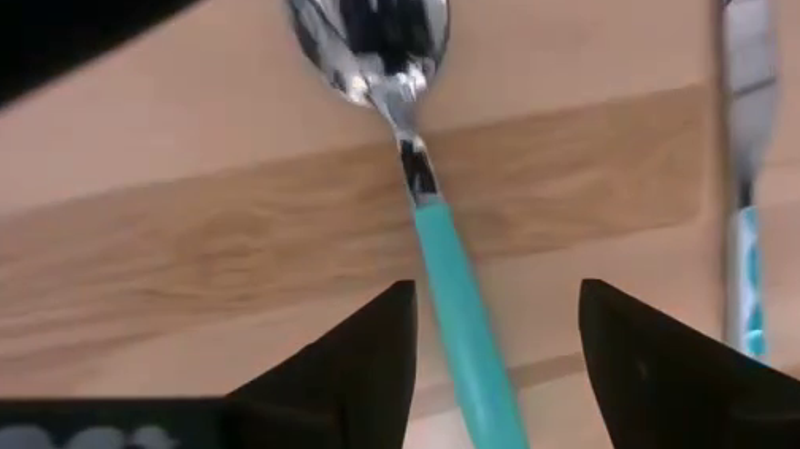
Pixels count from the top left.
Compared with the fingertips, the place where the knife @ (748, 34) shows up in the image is higher.
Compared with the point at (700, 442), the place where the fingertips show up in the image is higher.
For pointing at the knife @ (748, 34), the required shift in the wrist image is up.
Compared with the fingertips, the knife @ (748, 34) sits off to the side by 7.8 cm right.
